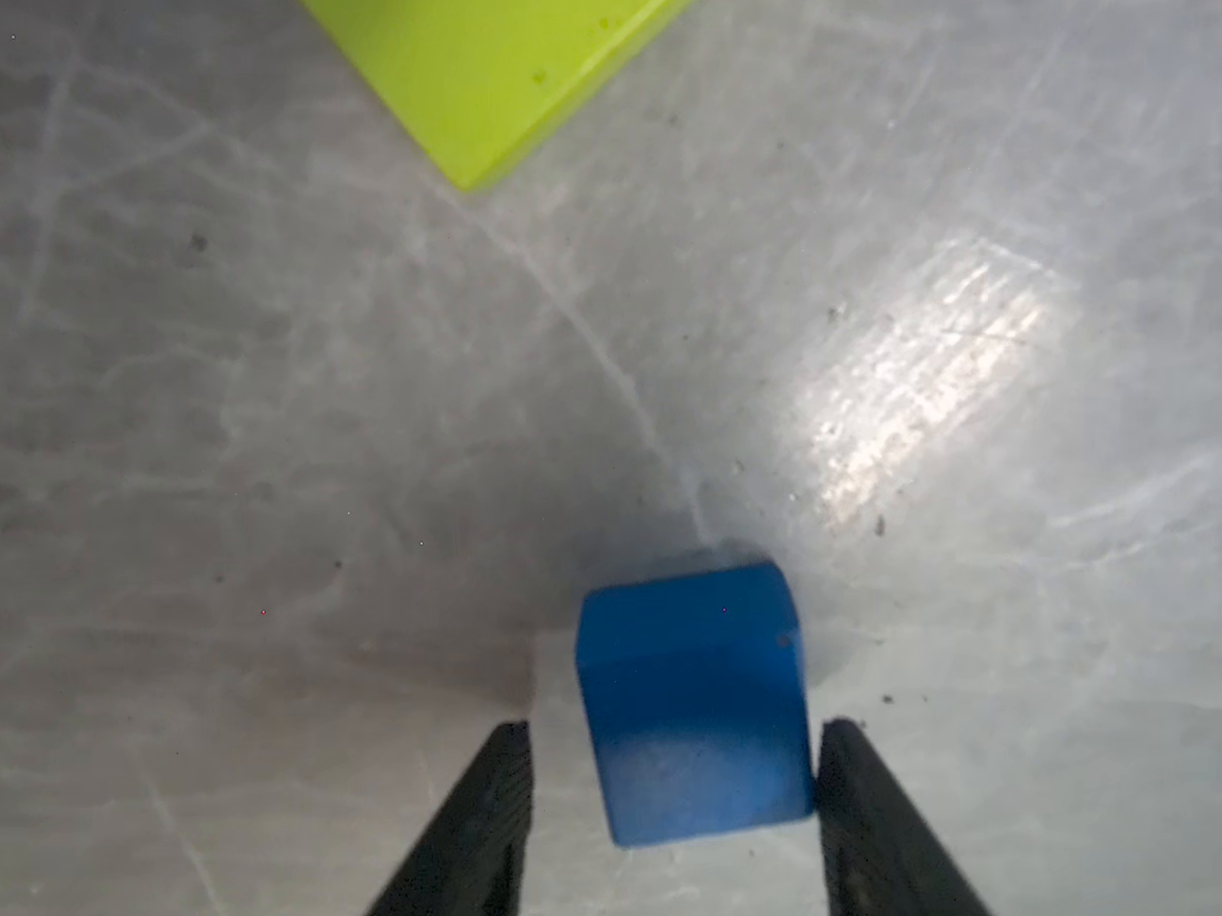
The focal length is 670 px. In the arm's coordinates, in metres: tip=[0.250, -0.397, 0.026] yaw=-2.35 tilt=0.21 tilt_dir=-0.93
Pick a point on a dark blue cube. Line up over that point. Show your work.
Dark blue cube: at (696, 702)
Where the gripper would land: (670, 766)
Gap right in the image ~ 0.003 m
Gap up in the image ~ 0.013 m
Image right, in the arm's axes = (cos(yaw), sin(yaw)) = (cos(-2.35), sin(-2.35)) = (-0.703, -0.711)
Image up, in the arm's axes = (-sin(yaw), cos(yaw)) = (0.711, -0.703)
Move = gap right * image right + gap up * image up = 0.003 * (-0.703, -0.711) + 0.013 * (0.711, -0.703) = (0.007, -0.011) m
Target = tip + move = (0.250, -0.397) + (0.007, -0.011) = (0.257, -0.408) m
Distance to move = sqrt(0.007**2 + (-0.011)**2) = 0.013 m
Lined up before moving (within 0.02 m)? 0.013 < 0.02, so yes
